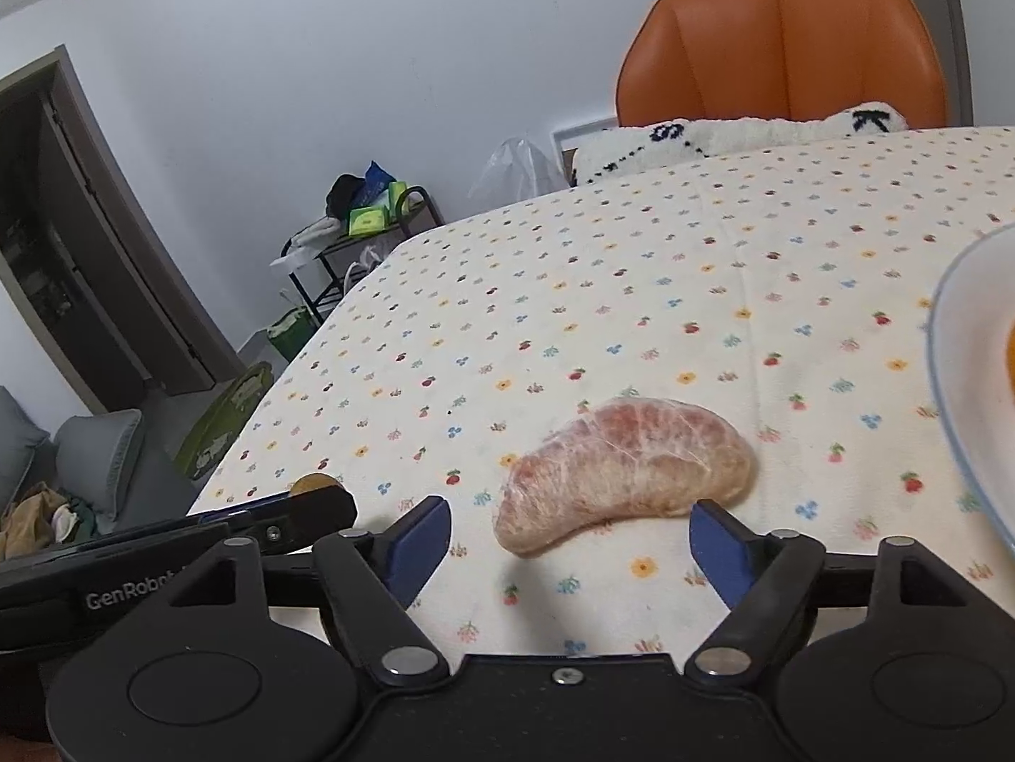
Which has the larger distance to the camera, the peeled pink pomelo segment at (627, 469) or the white bowl at (981, 451)? the peeled pink pomelo segment
How wide must the gripper open to fit around the peeled pink pomelo segment at (627, 469), in inches? 1.6 inches
How long is the peeled pink pomelo segment at (627, 469) please, in inches? 3.3 inches
